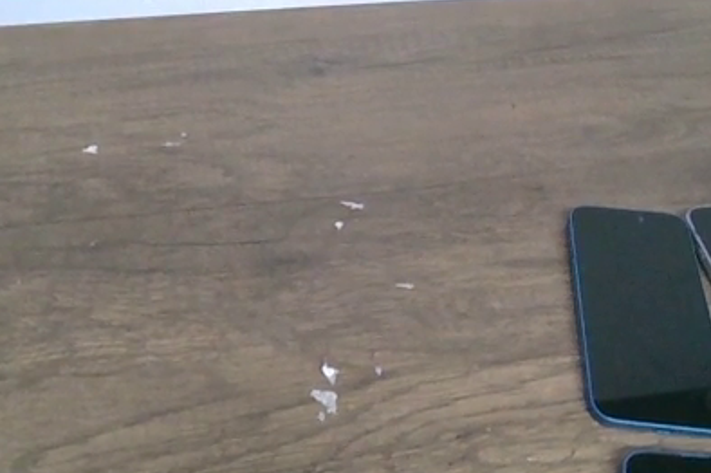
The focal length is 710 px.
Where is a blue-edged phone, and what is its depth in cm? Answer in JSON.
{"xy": [654, 369], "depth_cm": 36.6}
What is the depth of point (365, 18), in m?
0.587
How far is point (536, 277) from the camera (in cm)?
41.4
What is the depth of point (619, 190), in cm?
46.0
